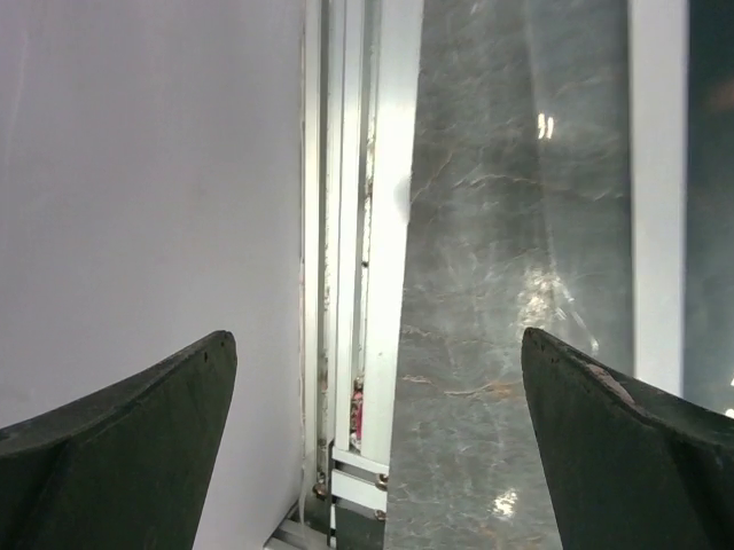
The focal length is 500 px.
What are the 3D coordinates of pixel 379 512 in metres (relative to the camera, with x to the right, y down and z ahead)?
(0.008, 0.150, 0.310)

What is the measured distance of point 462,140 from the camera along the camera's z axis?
0.21 m

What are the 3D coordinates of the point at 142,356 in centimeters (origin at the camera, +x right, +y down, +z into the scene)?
(-9.5, 3.5, 21.3)

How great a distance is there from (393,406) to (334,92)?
0.17m

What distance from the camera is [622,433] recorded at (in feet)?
0.28

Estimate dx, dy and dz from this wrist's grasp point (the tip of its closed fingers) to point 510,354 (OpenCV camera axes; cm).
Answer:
(6.3, 1.8, 7.7)

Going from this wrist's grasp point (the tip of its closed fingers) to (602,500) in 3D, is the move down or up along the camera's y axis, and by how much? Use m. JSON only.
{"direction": "down", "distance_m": 0.024}

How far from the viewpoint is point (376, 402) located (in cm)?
28.7

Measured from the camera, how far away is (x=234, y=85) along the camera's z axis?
0.764 feet

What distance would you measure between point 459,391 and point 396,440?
0.170ft

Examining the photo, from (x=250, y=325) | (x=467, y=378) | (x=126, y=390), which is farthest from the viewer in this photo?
(x=250, y=325)

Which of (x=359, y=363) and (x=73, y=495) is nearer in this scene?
(x=73, y=495)

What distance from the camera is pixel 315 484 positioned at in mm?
340

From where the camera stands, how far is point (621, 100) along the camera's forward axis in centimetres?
17.8

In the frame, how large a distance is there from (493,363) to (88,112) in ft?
0.63

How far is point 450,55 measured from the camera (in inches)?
7.82

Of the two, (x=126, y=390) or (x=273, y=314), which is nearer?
(x=126, y=390)

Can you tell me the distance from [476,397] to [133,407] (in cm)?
18.3

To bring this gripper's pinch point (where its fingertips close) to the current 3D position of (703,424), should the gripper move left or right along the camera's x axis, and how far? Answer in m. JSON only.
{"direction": "right", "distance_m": 0.049}

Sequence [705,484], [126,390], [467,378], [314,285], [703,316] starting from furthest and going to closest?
[314,285] > [467,378] > [703,316] > [126,390] > [705,484]

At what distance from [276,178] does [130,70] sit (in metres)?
0.10

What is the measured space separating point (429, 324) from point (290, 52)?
16.2 centimetres

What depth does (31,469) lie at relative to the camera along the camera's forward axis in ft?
0.21

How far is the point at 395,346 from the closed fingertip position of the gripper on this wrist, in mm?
113

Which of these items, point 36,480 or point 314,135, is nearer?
point 36,480

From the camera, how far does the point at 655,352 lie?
19.7 centimetres

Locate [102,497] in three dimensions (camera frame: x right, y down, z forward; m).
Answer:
(-0.041, 0.035, 0.078)
